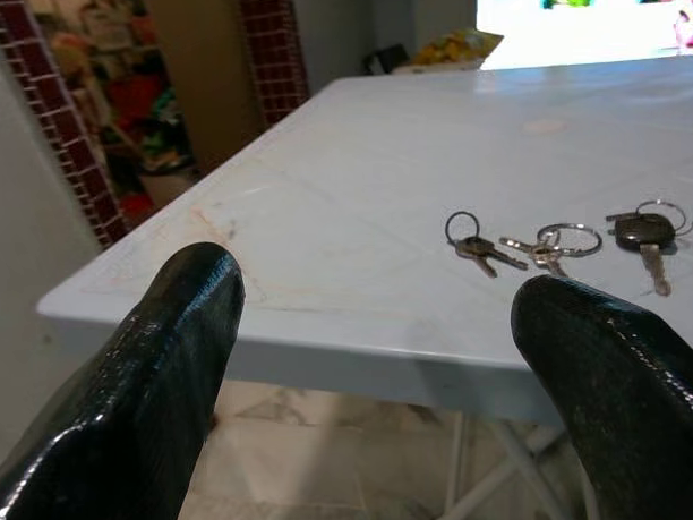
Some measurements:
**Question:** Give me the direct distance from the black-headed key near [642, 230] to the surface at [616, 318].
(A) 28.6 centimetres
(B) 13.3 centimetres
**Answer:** A

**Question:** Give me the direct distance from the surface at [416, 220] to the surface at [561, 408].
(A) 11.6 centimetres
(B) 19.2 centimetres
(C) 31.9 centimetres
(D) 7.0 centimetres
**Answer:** C

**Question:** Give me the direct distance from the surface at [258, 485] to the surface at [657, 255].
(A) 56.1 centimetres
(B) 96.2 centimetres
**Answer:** B

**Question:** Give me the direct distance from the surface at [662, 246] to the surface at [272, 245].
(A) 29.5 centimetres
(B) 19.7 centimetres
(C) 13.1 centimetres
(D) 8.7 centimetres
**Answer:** A

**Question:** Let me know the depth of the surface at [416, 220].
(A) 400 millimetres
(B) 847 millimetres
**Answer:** A

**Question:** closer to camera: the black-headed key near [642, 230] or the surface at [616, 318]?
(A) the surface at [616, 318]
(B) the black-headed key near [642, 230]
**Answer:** A

